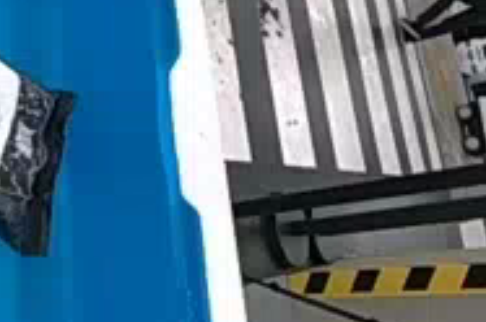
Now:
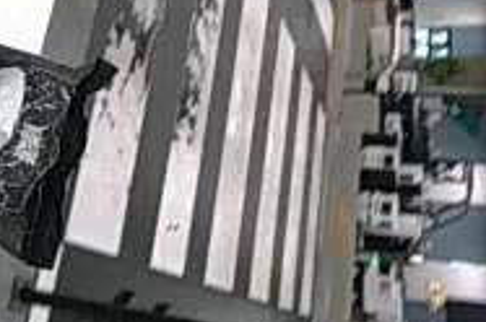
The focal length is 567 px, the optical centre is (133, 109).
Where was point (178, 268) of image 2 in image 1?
[309, 161]
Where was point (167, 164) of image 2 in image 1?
[267, 63]
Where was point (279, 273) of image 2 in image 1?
[403, 143]
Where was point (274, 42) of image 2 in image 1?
out of view
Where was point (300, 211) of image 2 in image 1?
[403, 79]
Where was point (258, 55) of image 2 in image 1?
out of view
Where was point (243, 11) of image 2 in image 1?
out of view
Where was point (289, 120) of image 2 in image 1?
out of view
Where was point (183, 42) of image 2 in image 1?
out of view
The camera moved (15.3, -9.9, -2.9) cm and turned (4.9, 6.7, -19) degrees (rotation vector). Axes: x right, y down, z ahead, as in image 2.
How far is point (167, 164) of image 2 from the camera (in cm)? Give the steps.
In image 1: (267, 63)
Lens distortion: small
Without the rotation = (267, 63) rotated by (-4.9, -6.7, 19) degrees = (199, 146)
Parallax in x = 199 - 167 = 32 px
Pixels from centre = 199 - 133 = 66 px
Depth = (focal length × move right - pixels from centre × move ahead) / parallax = (567 × 15.3 - 66 × (-2.9)) / 32 = (8675.1 - (-191.4)) / 32 = 8866.5 / 32 = 277.1 cm
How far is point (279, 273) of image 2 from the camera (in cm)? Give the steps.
In image 1: (403, 143)
Lens distortion: small
Without the rotation = (403, 143) rotated by (-4.9, -6.7, 19) degrees = (298, 262)
Parallax in x = 298 - 279 = 19 px
Pixels from centre = 298 - 133 = 165 px
Depth = (focal length × move right - pixels from centre × move ahead) / parallax = (567 × 15.3 - 165 × (-2.9)) / 19 = (8675.1 - (-478.5)) / 19 = 9153.6 / 19 = 481.8 cm
